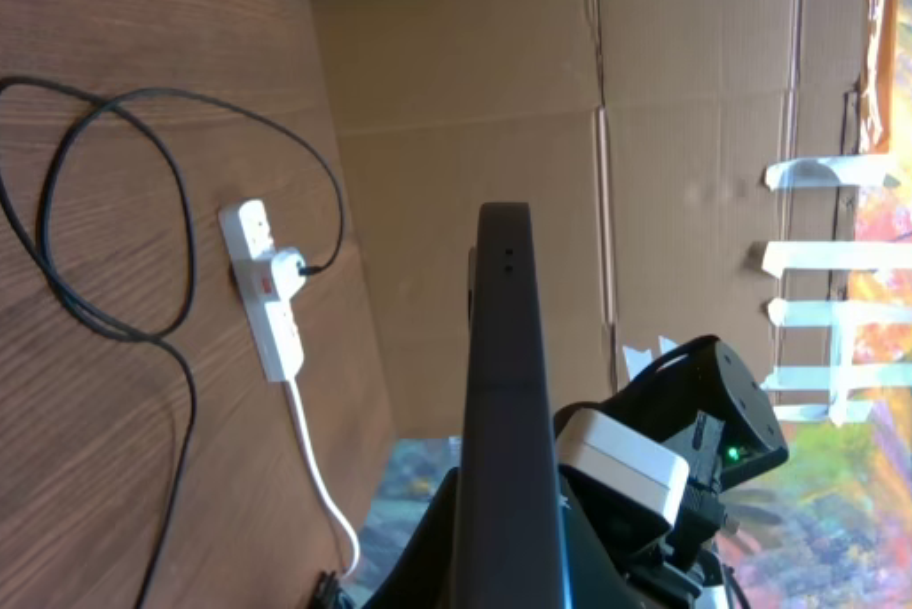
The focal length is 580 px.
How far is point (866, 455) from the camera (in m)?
1.155
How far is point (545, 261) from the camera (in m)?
1.031
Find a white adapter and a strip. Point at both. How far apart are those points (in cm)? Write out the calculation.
White adapter: pixel (267, 265), depth ~ 60.8 cm
Strip: pixel (790, 254), depth ~ 100.7 cm
Offset across the image ~ 74.5 cm
Depth offset = 100.7 - 60.8 = 39.9 cm
Straight-line distance = sqrt(offset across the image**2 + depth offset**2) = sqrt(74.5**2 + 39.9**2) = 84.5 cm
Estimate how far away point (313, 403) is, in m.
0.791
